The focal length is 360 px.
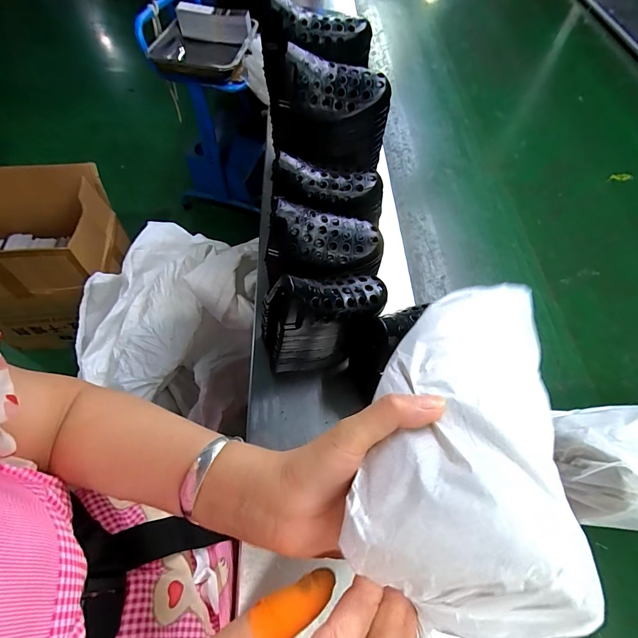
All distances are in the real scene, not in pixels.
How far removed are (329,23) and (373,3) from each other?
94.1 centimetres

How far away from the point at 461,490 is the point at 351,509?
0.180 ft

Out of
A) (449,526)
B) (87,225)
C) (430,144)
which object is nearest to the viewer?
(449,526)

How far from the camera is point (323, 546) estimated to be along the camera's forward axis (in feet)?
0.68

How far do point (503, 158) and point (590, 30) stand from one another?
761 mm

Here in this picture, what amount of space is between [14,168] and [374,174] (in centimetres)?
121.2

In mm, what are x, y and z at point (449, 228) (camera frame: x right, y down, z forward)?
(234, -162, 641)

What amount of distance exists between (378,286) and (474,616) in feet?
1.03

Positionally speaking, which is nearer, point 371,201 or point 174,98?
point 371,201

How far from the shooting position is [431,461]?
0.18 metres

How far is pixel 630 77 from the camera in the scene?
0.96m

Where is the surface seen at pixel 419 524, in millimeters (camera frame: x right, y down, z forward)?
(46, 93, 162)

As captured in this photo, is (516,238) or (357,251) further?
(516,238)

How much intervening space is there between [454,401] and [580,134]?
95.0 cm

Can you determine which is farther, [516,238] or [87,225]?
[87,225]

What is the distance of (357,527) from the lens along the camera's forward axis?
0.571ft

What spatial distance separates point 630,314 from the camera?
57.0 cm

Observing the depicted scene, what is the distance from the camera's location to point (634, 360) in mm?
525

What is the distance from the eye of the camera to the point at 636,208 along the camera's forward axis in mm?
697

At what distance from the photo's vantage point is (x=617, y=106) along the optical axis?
89.2 centimetres

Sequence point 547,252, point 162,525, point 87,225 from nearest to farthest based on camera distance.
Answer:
point 162,525 < point 547,252 < point 87,225

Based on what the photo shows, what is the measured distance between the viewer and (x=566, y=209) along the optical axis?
2.278ft

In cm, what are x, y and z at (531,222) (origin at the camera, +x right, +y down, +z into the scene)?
(39.9, -18.2, 66.8)
